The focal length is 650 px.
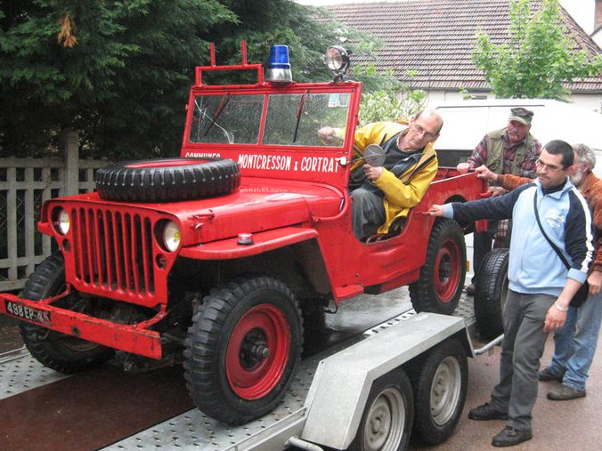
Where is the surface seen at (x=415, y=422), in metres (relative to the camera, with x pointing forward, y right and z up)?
(4.25, 0.75, -1.29)

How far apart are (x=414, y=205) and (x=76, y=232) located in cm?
247

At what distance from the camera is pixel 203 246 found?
3.45m

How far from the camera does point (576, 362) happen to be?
214 inches

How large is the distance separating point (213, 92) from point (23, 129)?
7.96ft

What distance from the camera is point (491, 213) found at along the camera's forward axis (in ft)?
15.9

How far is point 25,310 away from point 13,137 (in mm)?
3599

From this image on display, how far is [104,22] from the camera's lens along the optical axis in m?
5.57

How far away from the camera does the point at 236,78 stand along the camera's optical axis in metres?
7.59

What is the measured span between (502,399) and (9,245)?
16.4ft

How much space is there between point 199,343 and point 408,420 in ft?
4.98

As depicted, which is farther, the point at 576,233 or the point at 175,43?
the point at 175,43

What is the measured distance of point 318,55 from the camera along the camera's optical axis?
8.76 metres

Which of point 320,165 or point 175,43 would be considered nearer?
point 320,165

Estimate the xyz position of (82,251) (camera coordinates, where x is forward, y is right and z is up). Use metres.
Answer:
(3.91, -1.29, -0.15)

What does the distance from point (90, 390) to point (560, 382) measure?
4.05 meters

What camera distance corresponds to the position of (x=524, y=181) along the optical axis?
5731 mm

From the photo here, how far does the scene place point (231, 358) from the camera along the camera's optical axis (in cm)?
356

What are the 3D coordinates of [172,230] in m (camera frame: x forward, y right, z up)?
(3.49, -0.68, -0.03)

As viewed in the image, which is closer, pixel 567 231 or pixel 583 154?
pixel 567 231

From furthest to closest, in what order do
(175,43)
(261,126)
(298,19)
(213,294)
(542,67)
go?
(542,67), (298,19), (175,43), (261,126), (213,294)

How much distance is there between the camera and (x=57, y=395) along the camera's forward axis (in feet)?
12.8

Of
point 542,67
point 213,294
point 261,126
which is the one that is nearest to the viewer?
point 213,294
